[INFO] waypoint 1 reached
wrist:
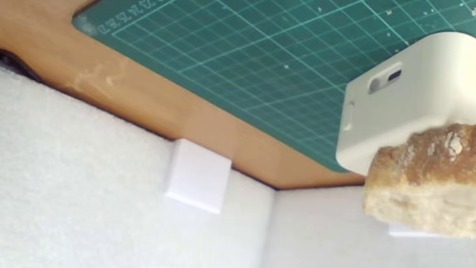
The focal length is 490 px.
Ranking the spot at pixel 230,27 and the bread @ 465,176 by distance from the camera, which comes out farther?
the spot at pixel 230,27
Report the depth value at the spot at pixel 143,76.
43.6 cm
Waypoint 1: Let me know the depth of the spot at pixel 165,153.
55.5 cm
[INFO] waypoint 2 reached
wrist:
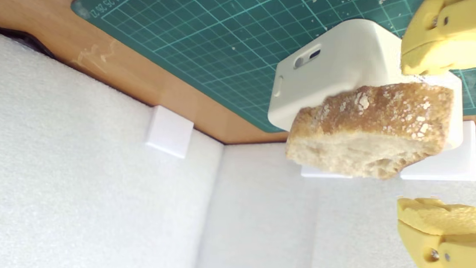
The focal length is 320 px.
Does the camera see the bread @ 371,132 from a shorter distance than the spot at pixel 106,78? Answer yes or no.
yes
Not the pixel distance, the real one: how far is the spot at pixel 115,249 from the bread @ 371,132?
39.2 cm
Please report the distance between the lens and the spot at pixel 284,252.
46.0 cm
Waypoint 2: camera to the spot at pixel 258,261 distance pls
48.1 cm
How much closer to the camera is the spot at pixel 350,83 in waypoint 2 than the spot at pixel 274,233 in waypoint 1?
41.1 cm
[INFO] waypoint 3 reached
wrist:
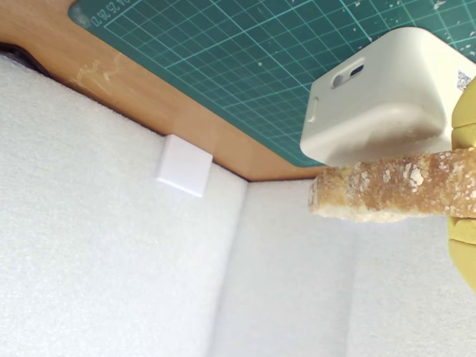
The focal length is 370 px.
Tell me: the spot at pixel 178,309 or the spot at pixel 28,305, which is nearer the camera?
the spot at pixel 28,305
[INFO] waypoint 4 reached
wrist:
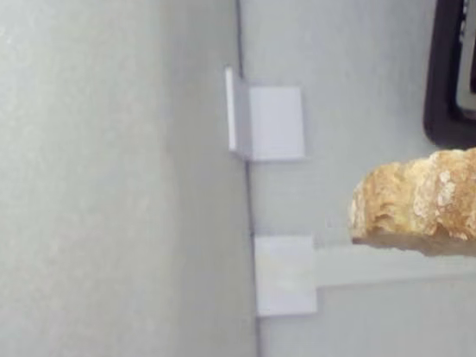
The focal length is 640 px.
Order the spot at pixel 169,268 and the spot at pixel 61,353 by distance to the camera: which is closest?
the spot at pixel 61,353
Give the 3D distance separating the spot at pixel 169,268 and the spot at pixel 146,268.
2.1 cm
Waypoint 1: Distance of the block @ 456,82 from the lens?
26.4 cm
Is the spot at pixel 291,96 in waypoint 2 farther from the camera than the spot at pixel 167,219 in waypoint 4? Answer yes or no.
no
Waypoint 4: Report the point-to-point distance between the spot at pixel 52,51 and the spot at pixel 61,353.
19.6 cm
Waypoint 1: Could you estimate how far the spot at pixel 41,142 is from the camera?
47.1 cm
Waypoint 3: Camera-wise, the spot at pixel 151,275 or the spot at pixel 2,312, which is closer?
the spot at pixel 2,312
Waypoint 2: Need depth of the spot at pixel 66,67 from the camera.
41.6 cm
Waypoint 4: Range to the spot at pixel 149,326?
44.0 cm
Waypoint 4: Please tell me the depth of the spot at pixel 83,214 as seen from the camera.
42.1 cm
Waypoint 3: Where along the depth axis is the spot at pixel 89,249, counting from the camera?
43.2 cm
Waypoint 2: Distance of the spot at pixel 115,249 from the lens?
44.4 cm
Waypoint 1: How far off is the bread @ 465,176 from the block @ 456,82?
6.0 cm
